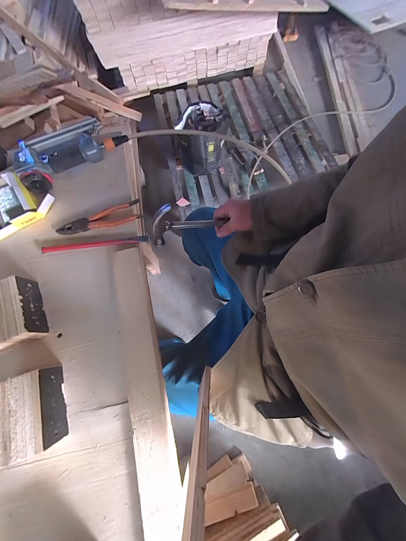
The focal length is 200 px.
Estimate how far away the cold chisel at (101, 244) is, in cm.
46.2
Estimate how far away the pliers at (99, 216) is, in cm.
47.8
